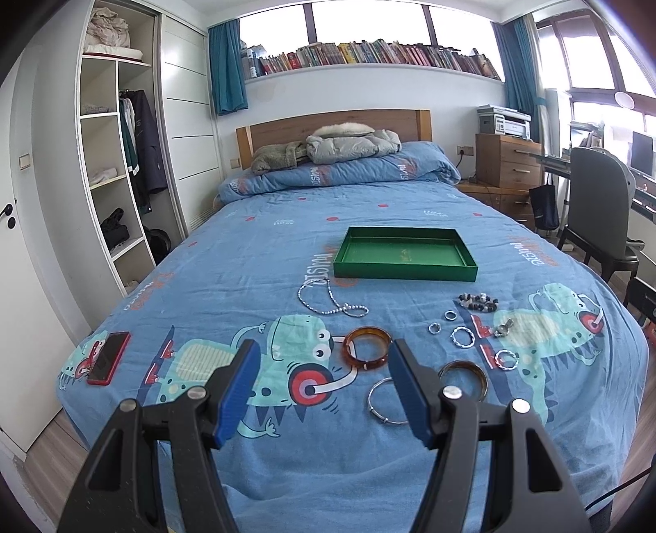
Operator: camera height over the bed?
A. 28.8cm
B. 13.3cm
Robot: A
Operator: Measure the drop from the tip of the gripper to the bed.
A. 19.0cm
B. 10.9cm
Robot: A
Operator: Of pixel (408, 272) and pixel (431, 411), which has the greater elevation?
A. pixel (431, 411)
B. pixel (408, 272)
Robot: A
